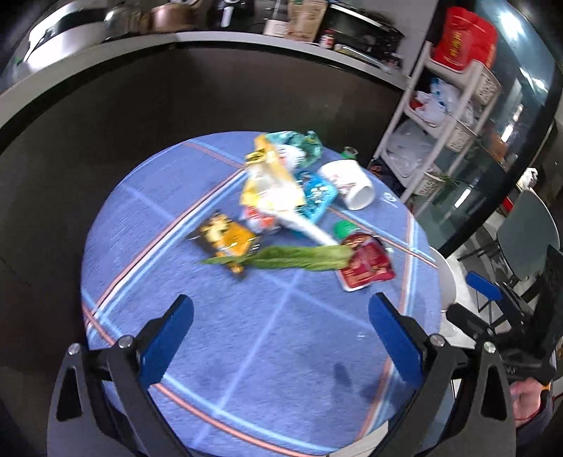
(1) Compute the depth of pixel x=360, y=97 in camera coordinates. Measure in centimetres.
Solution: That's 97.0 centimetres.
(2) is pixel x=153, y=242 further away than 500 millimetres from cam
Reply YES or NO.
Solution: NO.
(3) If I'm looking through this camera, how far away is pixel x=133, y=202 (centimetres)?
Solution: Looks like 26.8 centimetres.
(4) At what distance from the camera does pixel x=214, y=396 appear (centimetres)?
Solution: It's about 15.4 centimetres away.
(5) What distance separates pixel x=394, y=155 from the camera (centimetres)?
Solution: The camera is 94.8 centimetres from pixel x=394, y=155.
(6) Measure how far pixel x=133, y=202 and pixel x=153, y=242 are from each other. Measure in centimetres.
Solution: The distance is about 9.0 centimetres.
